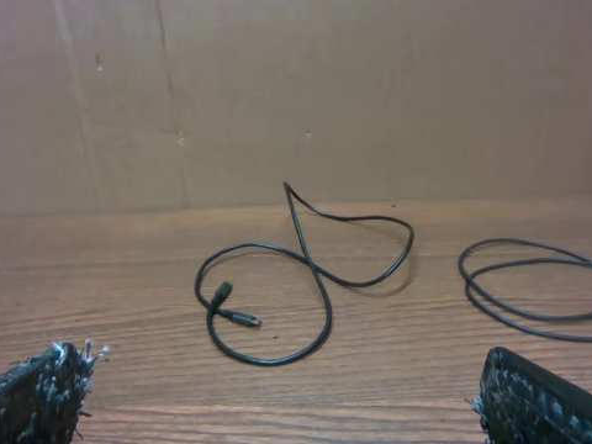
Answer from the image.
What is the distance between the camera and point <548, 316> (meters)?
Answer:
around 0.37 m
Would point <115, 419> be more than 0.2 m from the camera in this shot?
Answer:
yes
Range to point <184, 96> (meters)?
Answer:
around 0.57 m
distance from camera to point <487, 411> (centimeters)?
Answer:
around 9 cm
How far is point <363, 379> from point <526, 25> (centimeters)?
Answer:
around 50 cm
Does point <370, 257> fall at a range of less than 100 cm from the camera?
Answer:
yes
